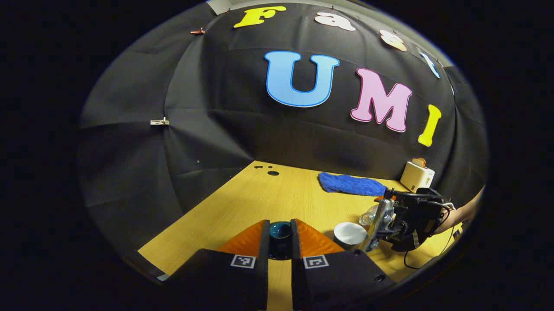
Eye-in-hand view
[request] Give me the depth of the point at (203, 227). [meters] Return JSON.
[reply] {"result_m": 0.242}
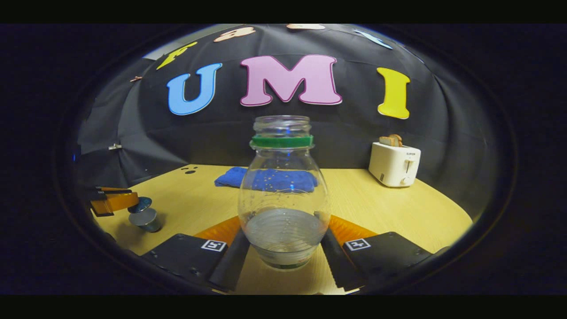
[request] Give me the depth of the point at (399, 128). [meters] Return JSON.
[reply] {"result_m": 0.494}
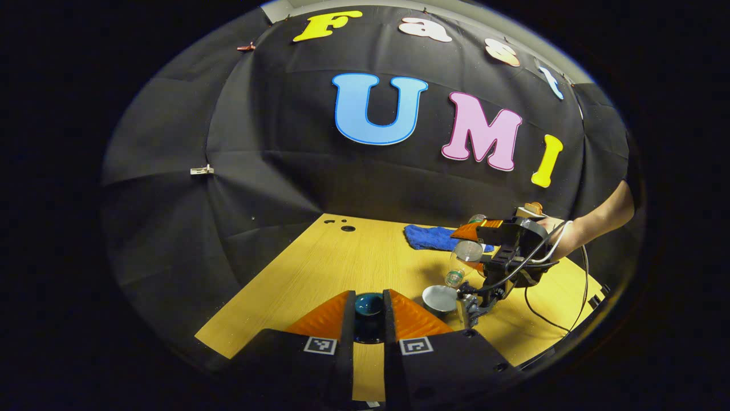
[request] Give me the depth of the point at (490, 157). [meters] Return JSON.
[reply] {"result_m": 0.579}
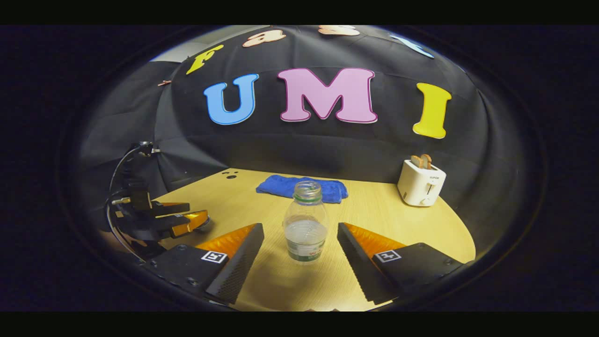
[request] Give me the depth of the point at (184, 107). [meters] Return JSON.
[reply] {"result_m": 0.632}
